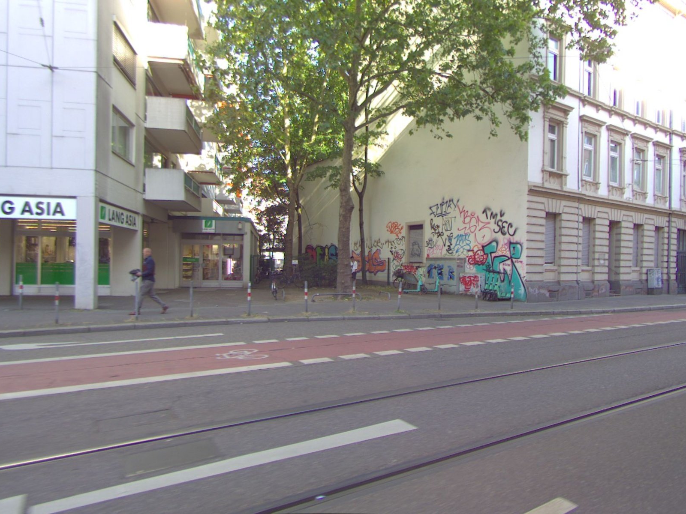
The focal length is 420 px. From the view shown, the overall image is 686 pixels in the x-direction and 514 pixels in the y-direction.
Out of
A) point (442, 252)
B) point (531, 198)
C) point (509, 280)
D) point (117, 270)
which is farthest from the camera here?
point (442, 252)

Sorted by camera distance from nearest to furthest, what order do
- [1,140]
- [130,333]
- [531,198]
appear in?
[130,333]
[1,140]
[531,198]

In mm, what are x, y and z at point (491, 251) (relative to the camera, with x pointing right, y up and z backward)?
(6269, 211, -18077)

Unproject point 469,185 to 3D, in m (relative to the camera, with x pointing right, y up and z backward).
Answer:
(5.67, 3.07, -19.18)

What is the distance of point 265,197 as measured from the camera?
107 ft

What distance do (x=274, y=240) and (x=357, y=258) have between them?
11916mm

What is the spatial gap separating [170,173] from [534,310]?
14.4 m

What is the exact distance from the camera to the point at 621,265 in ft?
70.1

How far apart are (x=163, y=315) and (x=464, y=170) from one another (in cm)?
1421

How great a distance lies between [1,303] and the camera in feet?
39.7

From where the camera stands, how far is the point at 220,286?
20852mm

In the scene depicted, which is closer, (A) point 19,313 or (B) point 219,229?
(A) point 19,313

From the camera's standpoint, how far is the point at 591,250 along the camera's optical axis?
19.9m

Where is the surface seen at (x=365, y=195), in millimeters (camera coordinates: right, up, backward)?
(1327, 3616, -25850)

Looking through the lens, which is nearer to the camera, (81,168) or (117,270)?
(81,168)

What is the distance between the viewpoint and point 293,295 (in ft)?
56.3

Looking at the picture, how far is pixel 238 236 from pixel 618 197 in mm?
18964

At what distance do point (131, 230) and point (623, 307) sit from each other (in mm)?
18866

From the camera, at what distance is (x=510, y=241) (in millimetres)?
17349

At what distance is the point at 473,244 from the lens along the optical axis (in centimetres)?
1893

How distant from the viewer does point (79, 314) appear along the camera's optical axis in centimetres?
1068

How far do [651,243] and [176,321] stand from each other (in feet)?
81.6

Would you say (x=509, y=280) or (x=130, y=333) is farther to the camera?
(x=509, y=280)
